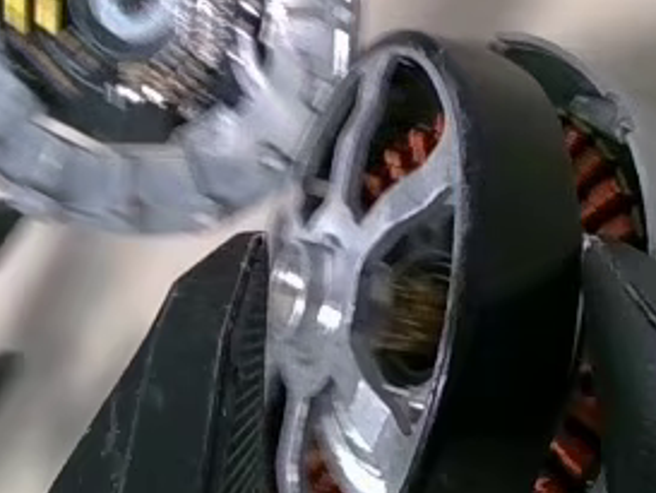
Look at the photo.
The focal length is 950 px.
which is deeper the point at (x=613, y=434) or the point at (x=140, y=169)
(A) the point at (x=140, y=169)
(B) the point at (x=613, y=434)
A
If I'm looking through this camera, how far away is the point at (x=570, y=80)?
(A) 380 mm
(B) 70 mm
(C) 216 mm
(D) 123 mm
D
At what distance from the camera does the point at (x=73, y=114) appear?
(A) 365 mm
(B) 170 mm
B
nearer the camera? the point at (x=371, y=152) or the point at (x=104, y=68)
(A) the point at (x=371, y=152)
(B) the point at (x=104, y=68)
A
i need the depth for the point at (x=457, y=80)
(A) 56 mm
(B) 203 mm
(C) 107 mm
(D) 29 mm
C
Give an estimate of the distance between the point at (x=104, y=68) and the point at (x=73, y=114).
10 mm
